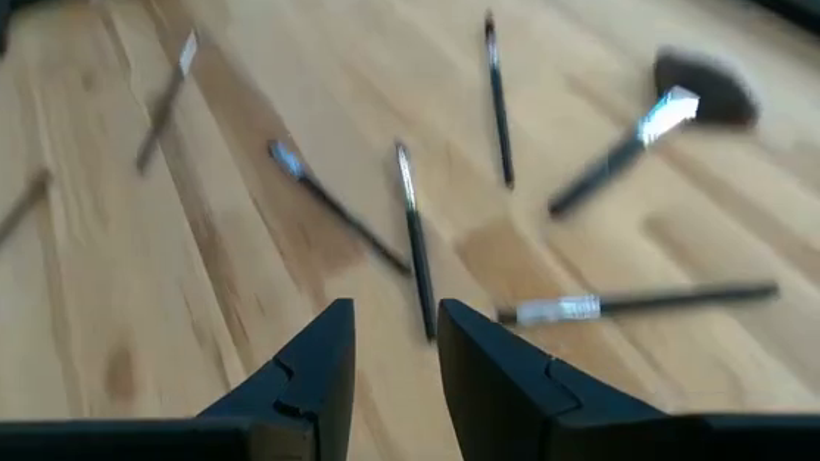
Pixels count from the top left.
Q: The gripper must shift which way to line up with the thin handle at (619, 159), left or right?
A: To reach the thin handle at (619, 159), the hand has to go right.
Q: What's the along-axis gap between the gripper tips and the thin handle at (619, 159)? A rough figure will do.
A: Ignoring sideways offset, the thin handle at (619, 159) is ahead of the fingertips along the gripper's axis by 7 in.
